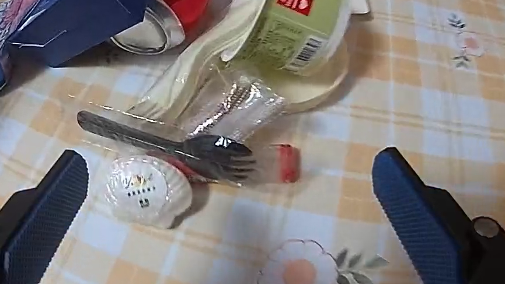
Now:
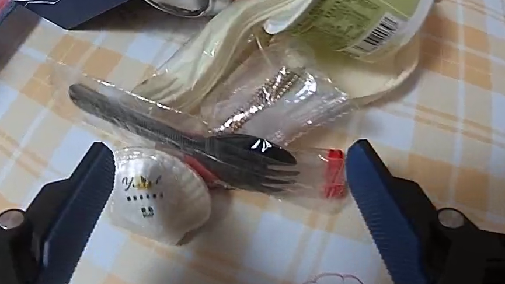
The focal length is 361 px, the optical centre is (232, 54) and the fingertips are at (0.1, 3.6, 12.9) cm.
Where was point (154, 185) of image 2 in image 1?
[148, 181]
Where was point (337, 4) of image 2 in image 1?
[270, 33]
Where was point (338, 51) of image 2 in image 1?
[279, 69]
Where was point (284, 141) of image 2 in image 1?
[241, 138]
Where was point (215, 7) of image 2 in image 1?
[171, 42]
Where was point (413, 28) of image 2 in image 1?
[334, 44]
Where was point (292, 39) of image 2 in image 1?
[242, 63]
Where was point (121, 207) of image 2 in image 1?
[122, 201]
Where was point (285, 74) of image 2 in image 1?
[238, 90]
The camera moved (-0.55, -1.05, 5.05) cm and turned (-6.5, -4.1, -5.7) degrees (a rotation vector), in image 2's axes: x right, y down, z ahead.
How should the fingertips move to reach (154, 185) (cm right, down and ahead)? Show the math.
Same point in image 1: (148, 181)
Lens distortion: small
With the camera's turn undone = (148, 181) rotated by (6.5, 4.1, 5.7) degrees = (167, 128)
Parallax in y = 128 − 185 = -57 px
Pixels from centre = 128 − 54 = 74 px
Depth = (focal length × move down − pixels from centre × move ahead) ÷ parallax = (361 × (-1.05) − 74 × 5.05) ÷ (-57) = (-379.05 − 373.7) ÷ (-57) = -752.75 ÷ (-57) = 13.2 cm
Right of the camera ≈ -3.0 cm
Down from the camera ≈ 5.1 cm
From the fingertips = (right, down, depth) − fingertips = (-3.0, 5.1, 13.2) − (0.1, 3.6, 12.9) = (-3.1, 1.5, 0.3) cm
Is that point where the fingertips would close? maybe
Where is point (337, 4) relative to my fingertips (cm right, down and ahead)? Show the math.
Same point in image 1: (270, 33)
Lens distortion: too large to triangulate
Depth ≈ 13.8 cm
Right of the camera ≈ 4.2 cm
Down from the camera ≈ -2.0 cm
From the fingertips = (right, down, depth) − fingertips = (4.2, -2.0, 13.8) − (0.1, 3.6, 12.9) = (4.1, -5.6, 0.9) cm
Is that point where the fingertips would close? no
